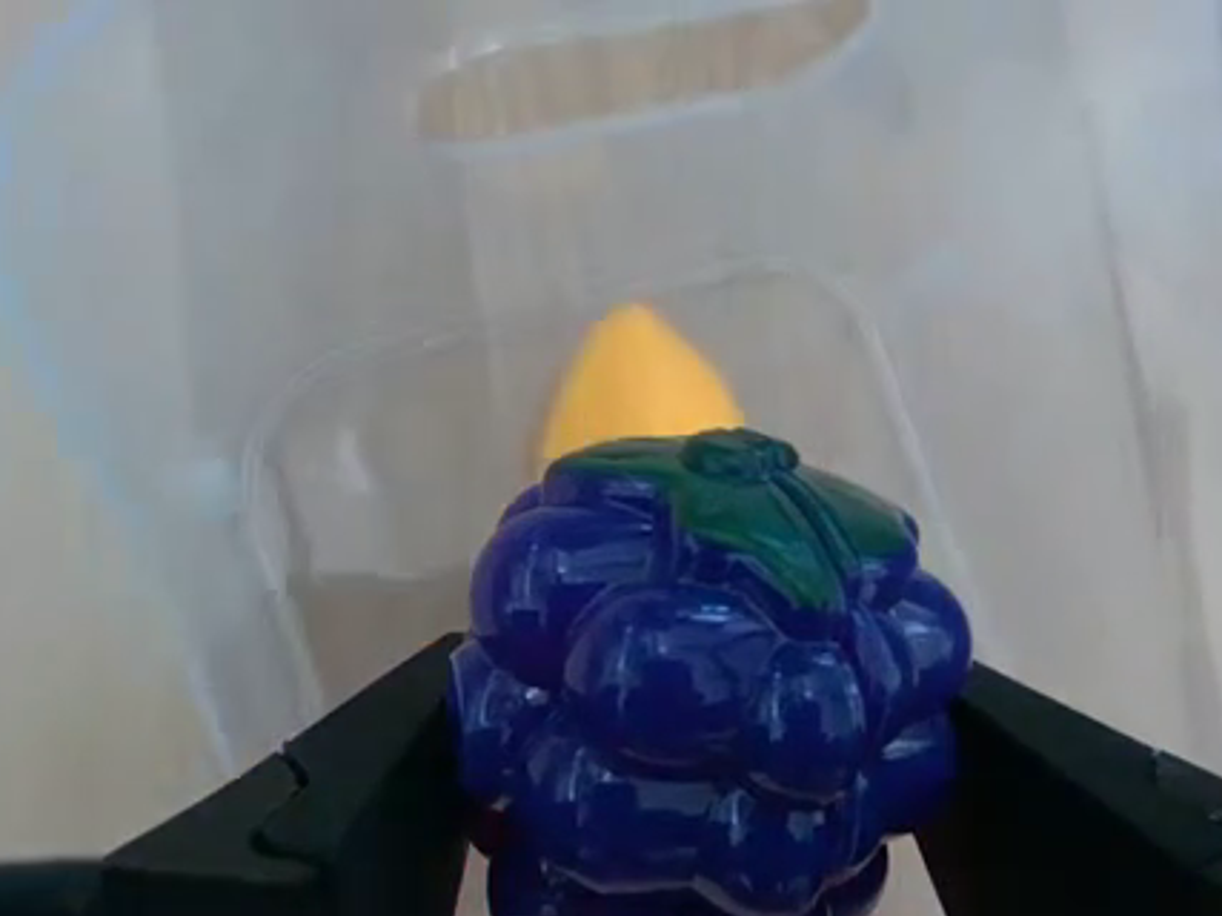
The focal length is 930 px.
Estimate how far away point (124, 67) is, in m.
0.142
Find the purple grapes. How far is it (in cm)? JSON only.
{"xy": [699, 714], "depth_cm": 7.3}
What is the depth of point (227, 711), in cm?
13.6
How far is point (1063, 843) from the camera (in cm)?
7.2
